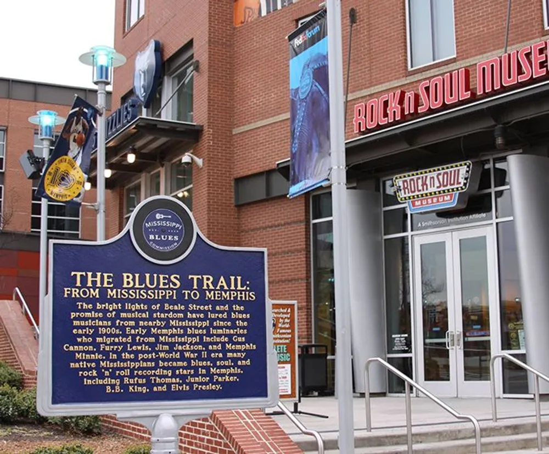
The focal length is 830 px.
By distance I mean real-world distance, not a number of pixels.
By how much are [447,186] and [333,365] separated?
4.87 meters

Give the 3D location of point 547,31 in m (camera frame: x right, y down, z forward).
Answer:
(4.72, -3.39, 14.41)

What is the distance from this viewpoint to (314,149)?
8414mm

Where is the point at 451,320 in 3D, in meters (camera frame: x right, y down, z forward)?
(3.32, 1.76, 15.62)

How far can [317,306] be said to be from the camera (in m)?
18.5

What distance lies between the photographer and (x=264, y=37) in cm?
2036

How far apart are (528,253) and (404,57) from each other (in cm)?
510

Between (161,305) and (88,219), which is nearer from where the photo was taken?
(161,305)

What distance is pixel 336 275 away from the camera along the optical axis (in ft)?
25.3

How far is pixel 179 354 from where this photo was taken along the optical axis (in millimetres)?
6234

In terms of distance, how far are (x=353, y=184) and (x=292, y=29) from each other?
170 inches

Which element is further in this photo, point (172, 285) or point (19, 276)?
point (19, 276)

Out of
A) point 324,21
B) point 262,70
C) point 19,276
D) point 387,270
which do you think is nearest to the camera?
point 324,21

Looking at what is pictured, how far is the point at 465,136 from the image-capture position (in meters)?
14.6

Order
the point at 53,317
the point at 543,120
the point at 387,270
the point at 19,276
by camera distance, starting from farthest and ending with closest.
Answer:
the point at 19,276 > the point at 387,270 > the point at 543,120 > the point at 53,317

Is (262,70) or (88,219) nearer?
(262,70)

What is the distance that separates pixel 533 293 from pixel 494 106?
315cm

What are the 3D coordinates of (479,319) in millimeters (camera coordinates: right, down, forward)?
(3726, 1681, 15188)

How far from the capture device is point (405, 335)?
16531 millimetres

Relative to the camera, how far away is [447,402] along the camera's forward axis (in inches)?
564

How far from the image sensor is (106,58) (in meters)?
16.6

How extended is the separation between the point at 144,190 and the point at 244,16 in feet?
20.7

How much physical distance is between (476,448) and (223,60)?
14.2m
